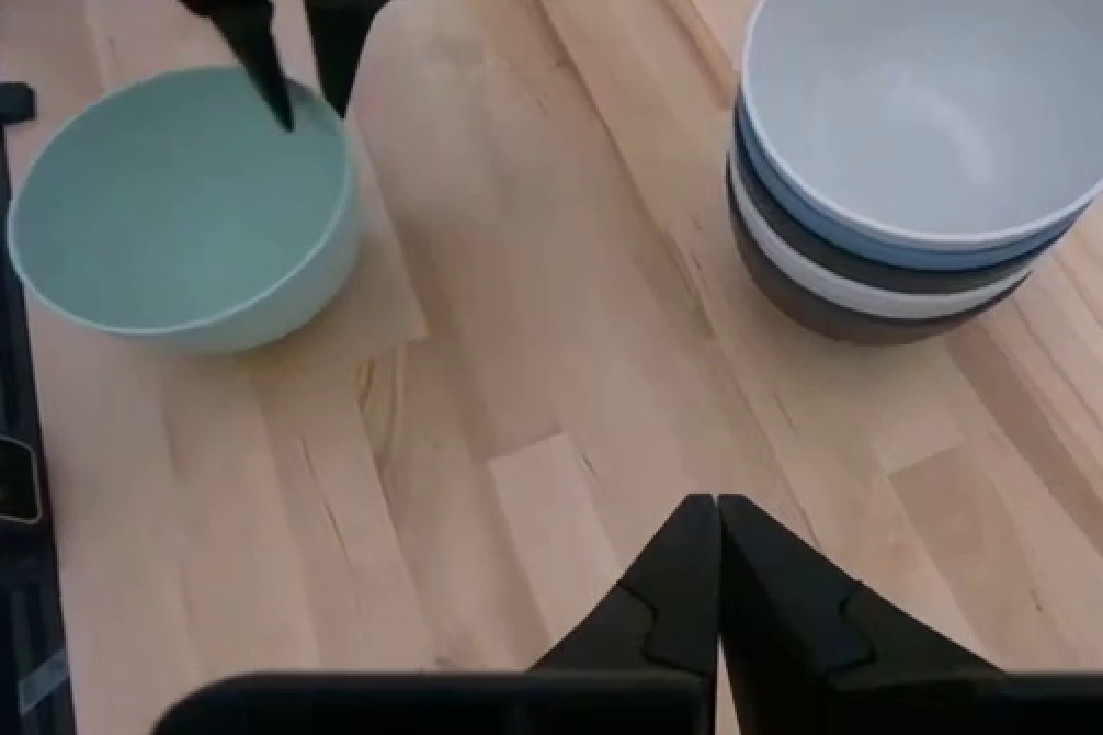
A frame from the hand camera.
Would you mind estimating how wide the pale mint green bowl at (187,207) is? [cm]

15.3 centimeters

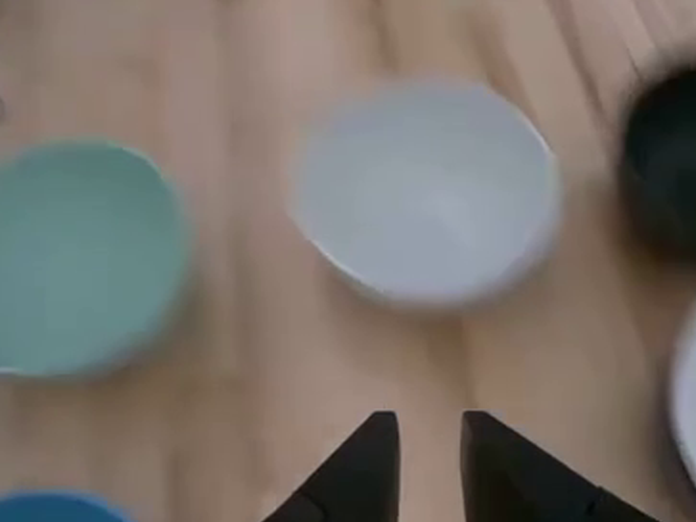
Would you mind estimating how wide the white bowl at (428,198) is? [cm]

14.7 centimeters

